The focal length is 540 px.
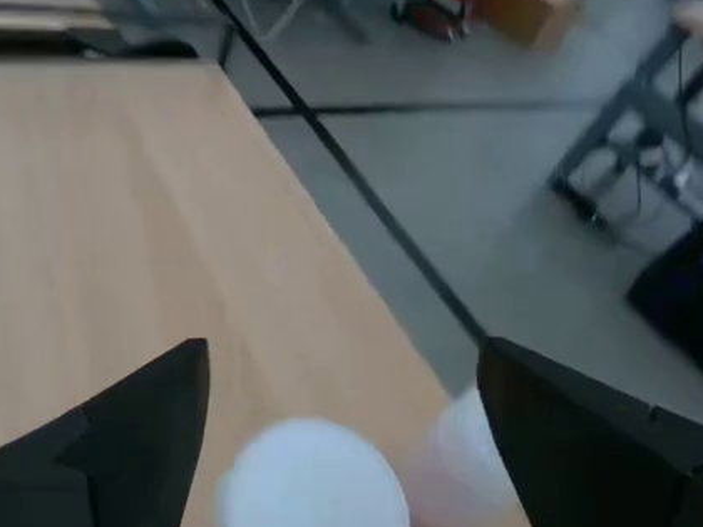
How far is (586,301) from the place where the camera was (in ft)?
6.93

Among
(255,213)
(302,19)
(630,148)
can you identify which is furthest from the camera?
(302,19)

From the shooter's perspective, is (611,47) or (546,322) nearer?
(546,322)

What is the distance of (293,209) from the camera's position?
0.942ft

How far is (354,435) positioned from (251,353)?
95 millimetres

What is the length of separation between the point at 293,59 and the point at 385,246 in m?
1.18

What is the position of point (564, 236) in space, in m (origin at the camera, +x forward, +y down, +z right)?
(2.369, -0.111, 0.877)

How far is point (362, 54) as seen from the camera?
285.3 cm

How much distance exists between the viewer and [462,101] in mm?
2910

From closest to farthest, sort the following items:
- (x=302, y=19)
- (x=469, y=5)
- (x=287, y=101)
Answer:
1. (x=287, y=101)
2. (x=302, y=19)
3. (x=469, y=5)

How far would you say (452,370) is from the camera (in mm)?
1631

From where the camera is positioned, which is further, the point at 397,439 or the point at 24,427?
the point at 397,439

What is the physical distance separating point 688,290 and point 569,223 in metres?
0.55

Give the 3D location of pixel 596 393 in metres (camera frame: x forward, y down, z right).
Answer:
(0.082, 0.019, 0.035)

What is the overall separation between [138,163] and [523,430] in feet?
0.77

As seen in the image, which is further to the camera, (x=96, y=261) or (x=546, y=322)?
(x=546, y=322)

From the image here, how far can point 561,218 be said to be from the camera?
8.087ft

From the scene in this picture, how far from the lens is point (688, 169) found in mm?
2359

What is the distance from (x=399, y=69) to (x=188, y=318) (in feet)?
9.45

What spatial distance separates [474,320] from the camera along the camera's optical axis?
5.948ft

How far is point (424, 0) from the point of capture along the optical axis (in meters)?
3.38

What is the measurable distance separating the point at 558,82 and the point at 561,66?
11.70 inches

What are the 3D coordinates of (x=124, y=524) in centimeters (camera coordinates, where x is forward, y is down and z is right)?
(6.4, 3.2, -2.8)
